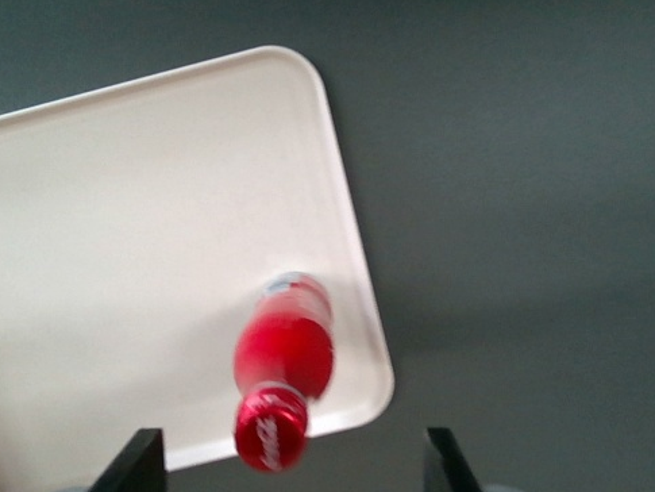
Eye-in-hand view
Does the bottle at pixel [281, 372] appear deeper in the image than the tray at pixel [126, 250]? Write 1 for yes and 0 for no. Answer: 0
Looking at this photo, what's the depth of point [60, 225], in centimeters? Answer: Roughly 35.1 centimeters.
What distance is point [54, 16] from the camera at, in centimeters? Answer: About 33.8 centimeters from the camera.
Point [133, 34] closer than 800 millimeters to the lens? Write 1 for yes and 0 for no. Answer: 1
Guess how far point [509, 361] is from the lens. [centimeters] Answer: About 37.7 centimeters from the camera.
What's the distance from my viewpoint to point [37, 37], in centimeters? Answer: Approximately 33.9 centimeters.
